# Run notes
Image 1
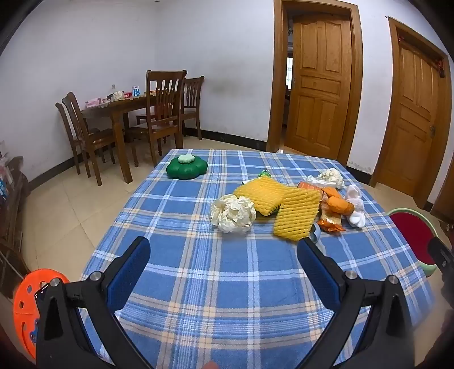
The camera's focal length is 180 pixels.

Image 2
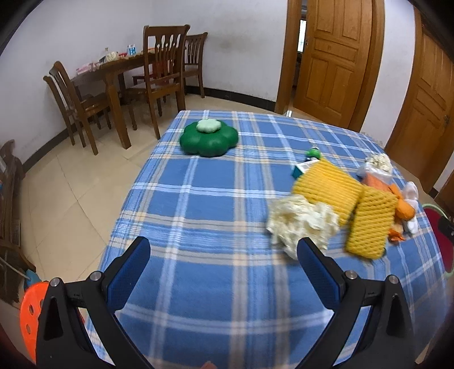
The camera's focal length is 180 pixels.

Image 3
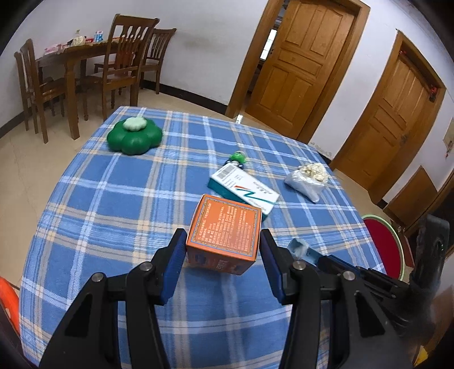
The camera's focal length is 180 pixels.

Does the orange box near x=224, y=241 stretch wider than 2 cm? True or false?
True.
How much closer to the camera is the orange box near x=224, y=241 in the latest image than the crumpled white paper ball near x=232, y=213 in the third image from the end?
12.1 cm.
